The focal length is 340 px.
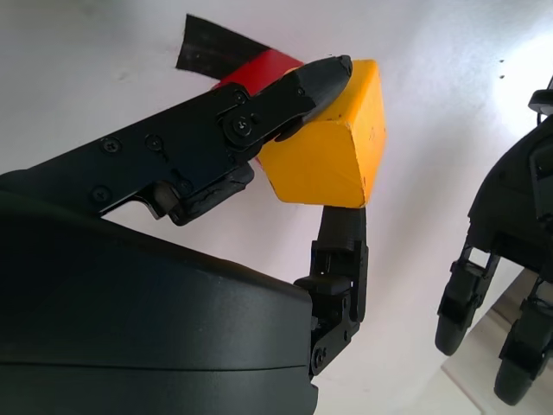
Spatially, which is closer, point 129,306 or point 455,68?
point 129,306

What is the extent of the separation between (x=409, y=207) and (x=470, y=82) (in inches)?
5.29

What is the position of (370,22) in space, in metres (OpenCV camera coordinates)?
(0.060, -0.129, 0.234)

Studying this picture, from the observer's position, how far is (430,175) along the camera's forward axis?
356 mm

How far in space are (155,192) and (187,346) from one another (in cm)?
3.8

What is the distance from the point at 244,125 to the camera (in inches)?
3.52

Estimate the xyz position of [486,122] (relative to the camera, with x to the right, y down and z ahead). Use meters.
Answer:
(0.212, -0.090, 0.351)

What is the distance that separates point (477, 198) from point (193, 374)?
0.274m

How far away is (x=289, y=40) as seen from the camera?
8.47 inches

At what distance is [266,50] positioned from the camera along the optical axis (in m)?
0.211

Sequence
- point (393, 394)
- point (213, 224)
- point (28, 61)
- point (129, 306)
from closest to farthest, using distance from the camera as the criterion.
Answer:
point (129, 306), point (28, 61), point (213, 224), point (393, 394)

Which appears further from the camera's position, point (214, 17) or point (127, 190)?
point (214, 17)

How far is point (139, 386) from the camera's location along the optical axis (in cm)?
5.6

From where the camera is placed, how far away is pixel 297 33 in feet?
0.705

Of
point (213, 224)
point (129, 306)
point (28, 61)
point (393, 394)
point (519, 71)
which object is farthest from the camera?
point (393, 394)

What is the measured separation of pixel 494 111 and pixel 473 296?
0.193 m

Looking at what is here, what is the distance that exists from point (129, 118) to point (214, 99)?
133 mm

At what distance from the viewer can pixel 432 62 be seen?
277mm

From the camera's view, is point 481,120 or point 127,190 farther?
point 481,120

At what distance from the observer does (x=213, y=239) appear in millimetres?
274

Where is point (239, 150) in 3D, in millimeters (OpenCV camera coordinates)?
(-12, -16, 91)

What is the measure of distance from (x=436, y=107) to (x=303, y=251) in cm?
18.0

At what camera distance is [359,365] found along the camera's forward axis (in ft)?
1.731
